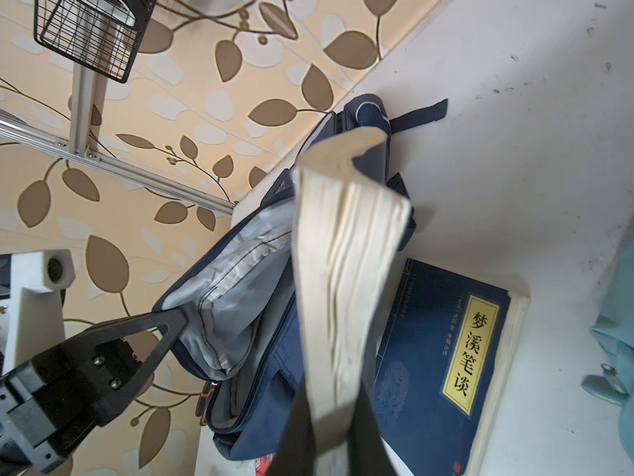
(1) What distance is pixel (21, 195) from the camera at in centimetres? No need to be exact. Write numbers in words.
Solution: sixty-six centimetres
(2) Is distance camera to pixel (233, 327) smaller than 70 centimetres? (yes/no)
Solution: yes
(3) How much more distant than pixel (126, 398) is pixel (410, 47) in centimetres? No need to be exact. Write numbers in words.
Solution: nineteen centimetres
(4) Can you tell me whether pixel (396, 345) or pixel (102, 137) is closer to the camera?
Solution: pixel (396, 345)
